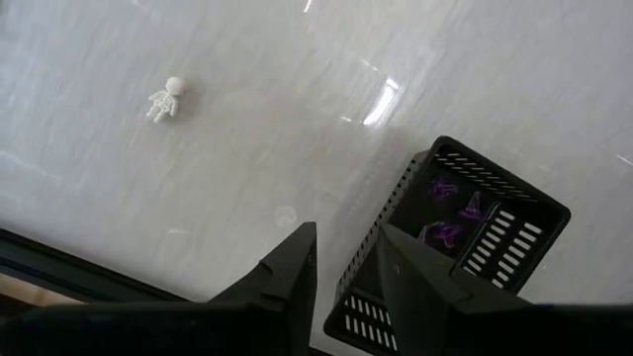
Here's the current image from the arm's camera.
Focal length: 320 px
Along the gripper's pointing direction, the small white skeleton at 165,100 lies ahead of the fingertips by 0.133 metres.
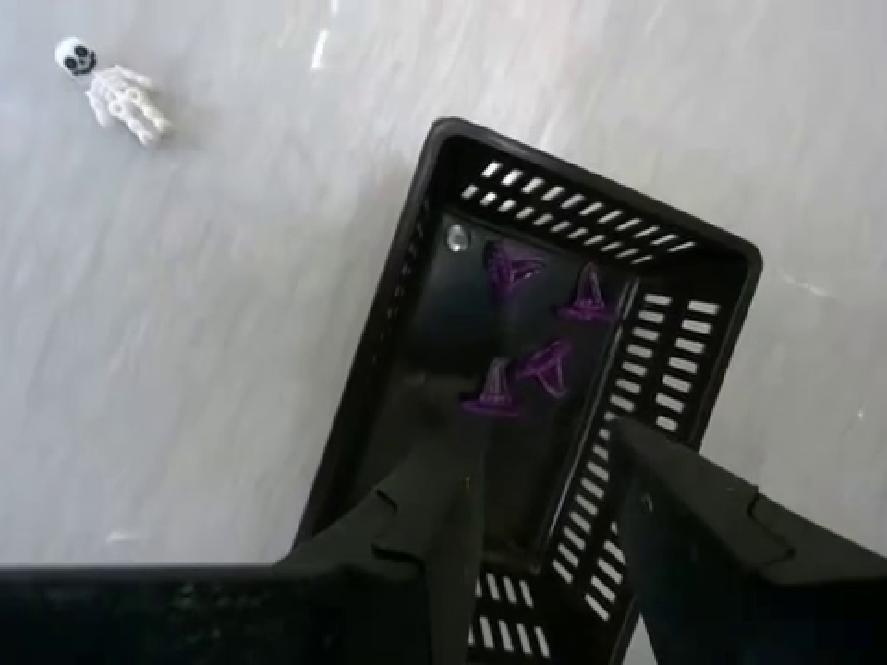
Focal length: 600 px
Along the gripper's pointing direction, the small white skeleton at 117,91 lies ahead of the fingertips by 0.098 metres.
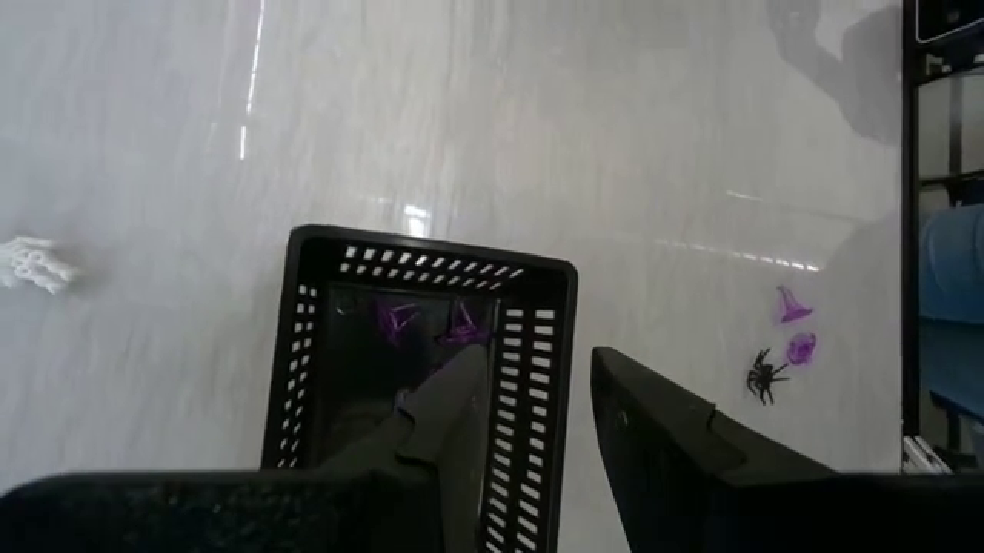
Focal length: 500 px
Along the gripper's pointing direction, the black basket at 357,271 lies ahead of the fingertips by 0.103 metres.
